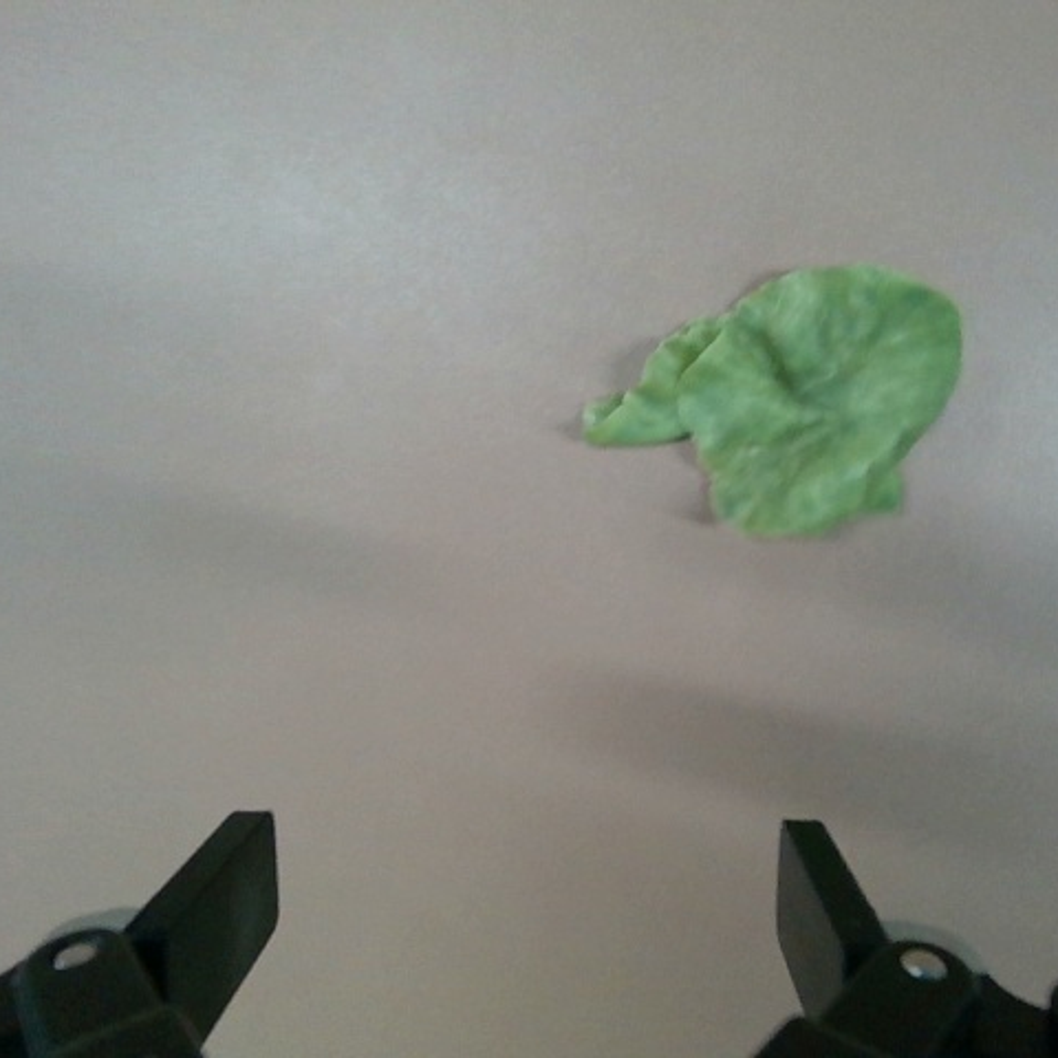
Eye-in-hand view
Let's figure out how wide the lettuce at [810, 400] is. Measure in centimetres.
10.1 cm.
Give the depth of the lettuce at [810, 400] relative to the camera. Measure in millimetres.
325 mm.
